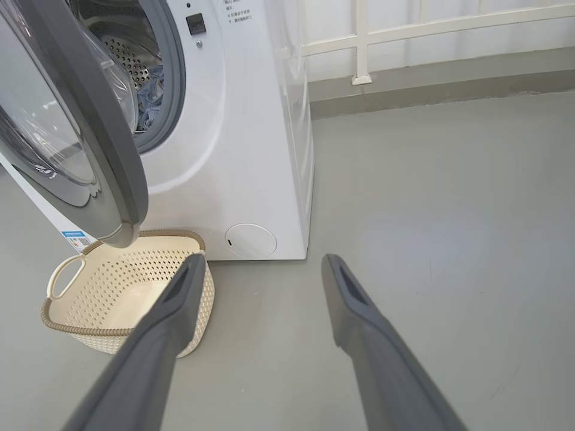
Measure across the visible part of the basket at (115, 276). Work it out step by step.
Physical span ≈ 23.5 cm
Opposite edges: (66, 332), (157, 230)
Apparent span = √((157 − 66)² + (332 − 230)²) = 137 px
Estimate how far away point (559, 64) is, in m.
0.935
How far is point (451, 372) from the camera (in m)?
0.403
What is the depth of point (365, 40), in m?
1.003
